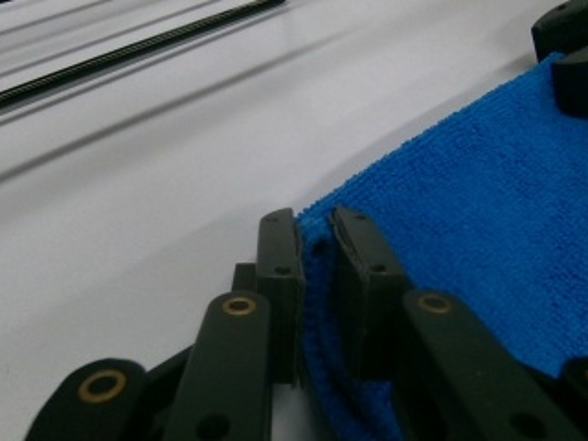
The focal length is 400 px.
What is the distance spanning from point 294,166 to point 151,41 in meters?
0.068

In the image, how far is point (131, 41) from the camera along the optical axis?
5.35 inches

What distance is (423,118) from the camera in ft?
0.473

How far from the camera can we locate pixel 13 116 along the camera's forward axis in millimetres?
115

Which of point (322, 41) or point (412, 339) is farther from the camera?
point (322, 41)

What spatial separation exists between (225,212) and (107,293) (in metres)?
0.038

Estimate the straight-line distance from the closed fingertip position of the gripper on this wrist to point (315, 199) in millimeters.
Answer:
16

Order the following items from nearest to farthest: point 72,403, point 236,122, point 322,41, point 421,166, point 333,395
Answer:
point 72,403 → point 333,395 → point 421,166 → point 236,122 → point 322,41

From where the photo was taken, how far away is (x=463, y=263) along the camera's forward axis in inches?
3.82

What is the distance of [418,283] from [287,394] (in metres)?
0.039

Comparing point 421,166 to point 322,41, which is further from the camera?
point 322,41

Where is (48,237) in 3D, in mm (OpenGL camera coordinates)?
(-65, -5, -101)

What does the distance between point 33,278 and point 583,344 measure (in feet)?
0.429

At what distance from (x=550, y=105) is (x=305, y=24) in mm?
90

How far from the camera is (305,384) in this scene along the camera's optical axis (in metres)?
0.086

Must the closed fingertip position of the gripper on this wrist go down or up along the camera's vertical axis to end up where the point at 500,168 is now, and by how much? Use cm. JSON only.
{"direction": "up", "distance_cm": 2.1}

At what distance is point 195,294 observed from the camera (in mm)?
102

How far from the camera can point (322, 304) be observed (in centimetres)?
8.8

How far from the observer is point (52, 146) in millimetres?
113

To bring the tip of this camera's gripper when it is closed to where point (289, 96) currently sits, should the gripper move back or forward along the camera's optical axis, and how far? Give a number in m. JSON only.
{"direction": "forward", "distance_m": 0.025}

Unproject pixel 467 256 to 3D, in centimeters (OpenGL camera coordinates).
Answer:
(4.1, -0.9, -9.8)

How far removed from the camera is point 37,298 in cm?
9.4

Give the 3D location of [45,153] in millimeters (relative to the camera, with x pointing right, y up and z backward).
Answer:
(-73, 20, -112)

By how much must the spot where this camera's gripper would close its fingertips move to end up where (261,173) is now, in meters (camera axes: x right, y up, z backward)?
(-0.013, 0.021, -0.009)

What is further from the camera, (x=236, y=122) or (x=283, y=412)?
(x=236, y=122)

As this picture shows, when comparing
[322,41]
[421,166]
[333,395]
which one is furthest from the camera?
[322,41]
